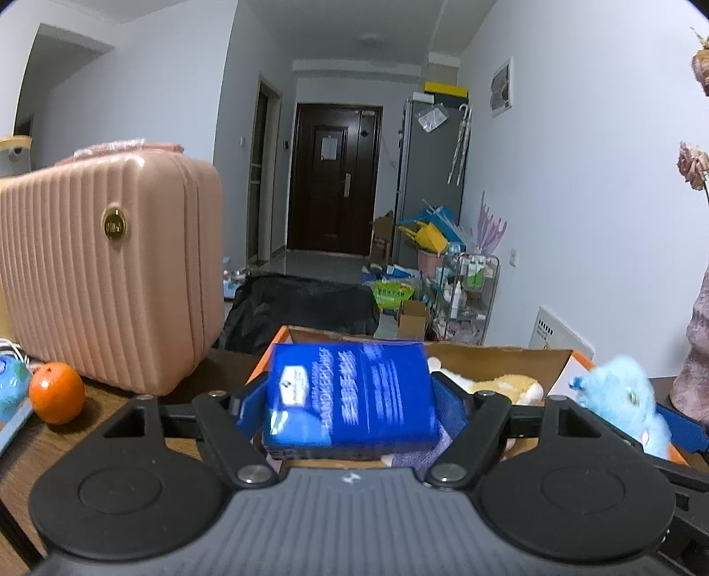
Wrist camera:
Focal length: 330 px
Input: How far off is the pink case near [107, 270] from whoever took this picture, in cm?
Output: Its depth is about 22.6 cm.
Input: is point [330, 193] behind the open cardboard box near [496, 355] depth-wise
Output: yes
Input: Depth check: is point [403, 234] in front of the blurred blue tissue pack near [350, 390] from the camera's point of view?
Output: no
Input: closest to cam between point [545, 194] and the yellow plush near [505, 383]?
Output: The yellow plush near [505, 383], by the look of it.
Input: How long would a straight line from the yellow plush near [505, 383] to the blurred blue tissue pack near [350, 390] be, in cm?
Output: ~20.4 cm
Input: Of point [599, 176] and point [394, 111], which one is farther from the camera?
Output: The farther one is point [394, 111].
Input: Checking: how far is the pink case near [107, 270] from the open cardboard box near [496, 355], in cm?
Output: My estimate is 38.3 cm.
